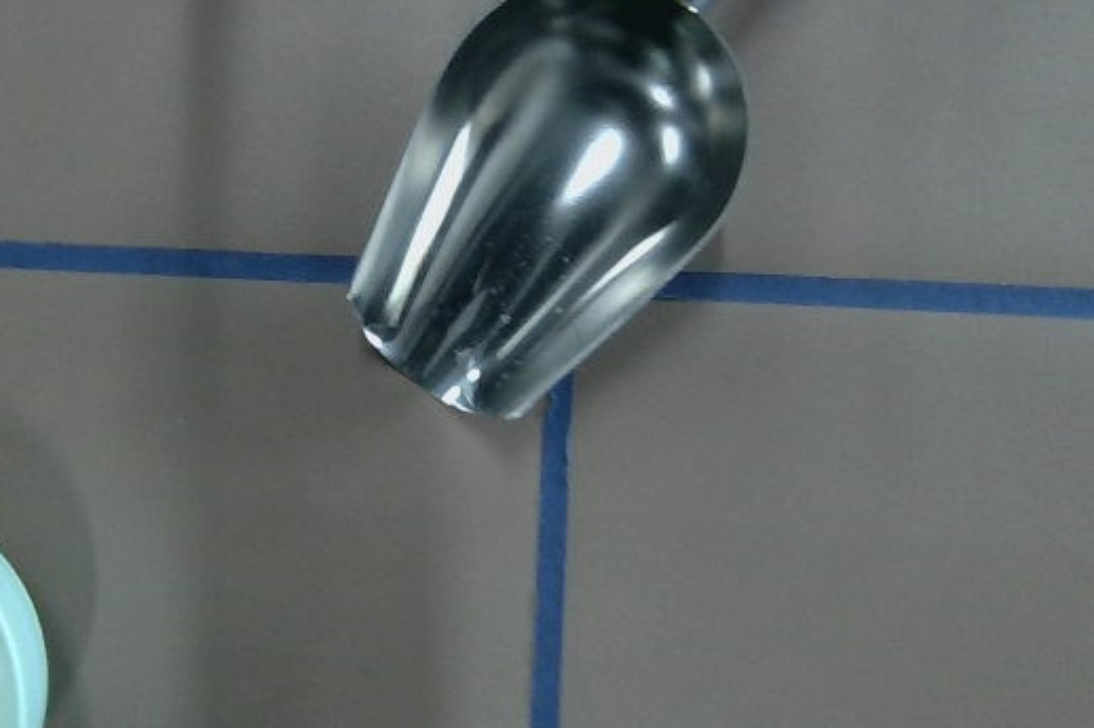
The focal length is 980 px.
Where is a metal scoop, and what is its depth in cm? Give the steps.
Location: (569, 169)
Edge pixels: (485, 16), (744, 145)
Apparent size = √((744 − 485)² + (145 − 16)²) = 289 px
True size ≈ 8.8 cm
Distance from the camera = focal length × true size / apparent size = 980 × 8.8 / 289 = 29.8 cm
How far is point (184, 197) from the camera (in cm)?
35.2
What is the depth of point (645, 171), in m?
0.310
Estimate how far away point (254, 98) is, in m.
0.350
